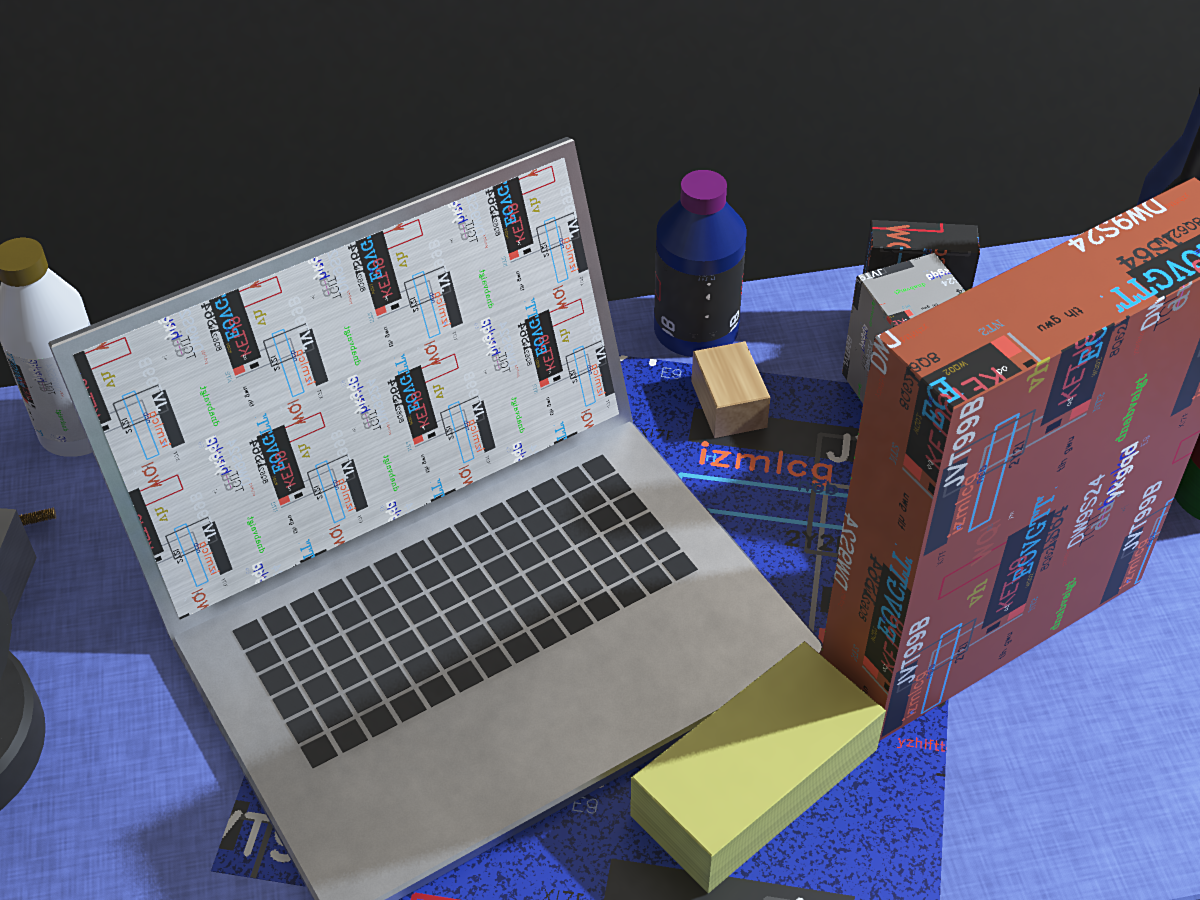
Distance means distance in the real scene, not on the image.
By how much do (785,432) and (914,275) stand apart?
0.441 ft

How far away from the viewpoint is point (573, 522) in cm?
106.1

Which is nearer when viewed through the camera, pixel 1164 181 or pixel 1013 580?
pixel 1013 580

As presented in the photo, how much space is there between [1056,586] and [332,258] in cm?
45.9

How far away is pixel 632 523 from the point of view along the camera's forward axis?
41.74 inches

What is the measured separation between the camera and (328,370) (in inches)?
38.99

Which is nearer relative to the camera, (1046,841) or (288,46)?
(1046,841)

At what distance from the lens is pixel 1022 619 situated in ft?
3.185

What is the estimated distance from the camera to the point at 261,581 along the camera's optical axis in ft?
3.353

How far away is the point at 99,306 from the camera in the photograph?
1.510m

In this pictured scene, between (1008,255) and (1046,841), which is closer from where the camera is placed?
(1046,841)

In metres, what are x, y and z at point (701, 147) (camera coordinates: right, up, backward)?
(0.092, 0.273, -1.510)

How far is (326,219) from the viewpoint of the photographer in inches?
58.53

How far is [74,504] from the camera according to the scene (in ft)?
3.576

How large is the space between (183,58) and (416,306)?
45.9 cm

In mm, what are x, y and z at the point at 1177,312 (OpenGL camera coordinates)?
(282, 67, -819)

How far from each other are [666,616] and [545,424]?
156 millimetres
